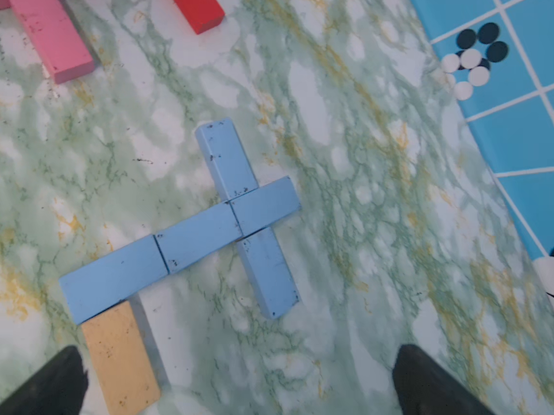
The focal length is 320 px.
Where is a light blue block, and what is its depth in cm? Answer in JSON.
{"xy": [270, 202], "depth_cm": 26.5}
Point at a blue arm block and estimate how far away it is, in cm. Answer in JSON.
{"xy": [219, 140], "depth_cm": 26.0}
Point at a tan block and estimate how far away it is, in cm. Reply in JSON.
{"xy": [128, 383], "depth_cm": 19.8}
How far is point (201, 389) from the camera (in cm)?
22.6
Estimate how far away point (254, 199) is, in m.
0.260
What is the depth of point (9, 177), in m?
0.205
